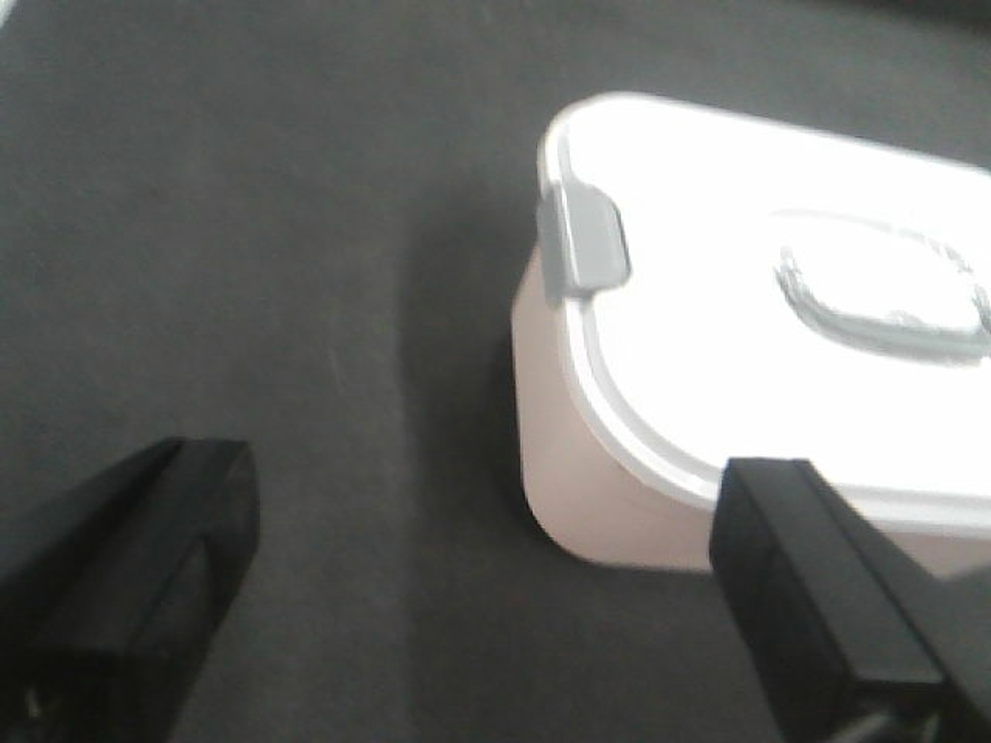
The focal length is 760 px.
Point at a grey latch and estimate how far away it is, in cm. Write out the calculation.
Pixel: (579, 228)
Edges: (541, 246), (622, 231)
Size in the image = √((622 − 541)² + (246 − 231)²) = 82 px
True size ≈ 3.7 cm
Distance = focal length × true size / size in the image = 760 × 3.7 / 82 = 34.3 cm
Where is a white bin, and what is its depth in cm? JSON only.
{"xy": [748, 287], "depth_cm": 35.7}
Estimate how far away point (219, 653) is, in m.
0.342
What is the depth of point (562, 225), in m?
0.346
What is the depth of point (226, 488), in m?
0.105
